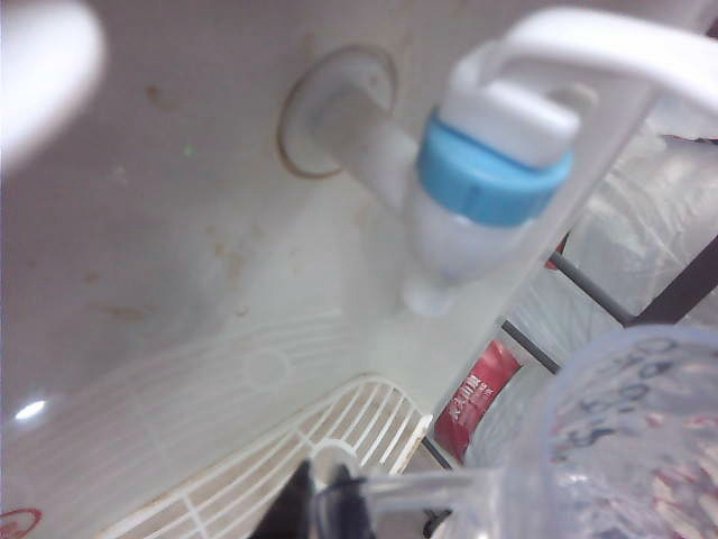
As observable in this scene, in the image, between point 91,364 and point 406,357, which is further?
point 406,357

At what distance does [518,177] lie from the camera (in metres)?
0.08

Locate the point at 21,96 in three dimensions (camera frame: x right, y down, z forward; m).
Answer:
(-0.050, -0.025, 0.074)

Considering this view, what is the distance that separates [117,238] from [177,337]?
0.04 m

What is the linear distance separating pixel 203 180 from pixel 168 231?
1.4 centimetres

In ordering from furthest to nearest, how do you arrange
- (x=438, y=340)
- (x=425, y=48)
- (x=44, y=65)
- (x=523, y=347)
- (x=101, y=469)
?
(x=523, y=347) > (x=438, y=340) > (x=101, y=469) > (x=425, y=48) > (x=44, y=65)

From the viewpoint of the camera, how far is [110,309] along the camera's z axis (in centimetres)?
11.4

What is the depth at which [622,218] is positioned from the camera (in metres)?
0.41

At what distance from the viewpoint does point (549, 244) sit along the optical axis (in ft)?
0.56

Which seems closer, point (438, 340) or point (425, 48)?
point (425, 48)

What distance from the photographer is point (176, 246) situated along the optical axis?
11.4cm

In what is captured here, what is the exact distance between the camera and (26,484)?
0.462 ft

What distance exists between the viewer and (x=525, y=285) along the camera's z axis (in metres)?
0.19

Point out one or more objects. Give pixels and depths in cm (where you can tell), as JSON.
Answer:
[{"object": "vertical switch", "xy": [595, 51], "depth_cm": 6.5}, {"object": "cold water outlet", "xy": [494, 181]}, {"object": "white drip grille", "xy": [338, 434], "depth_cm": 24.7}]

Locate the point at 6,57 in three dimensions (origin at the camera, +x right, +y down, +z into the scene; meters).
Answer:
(-0.050, -0.029, 0.069)

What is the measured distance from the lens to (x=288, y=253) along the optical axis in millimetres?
143

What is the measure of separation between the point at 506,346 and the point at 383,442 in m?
0.35

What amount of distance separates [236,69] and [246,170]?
23 mm
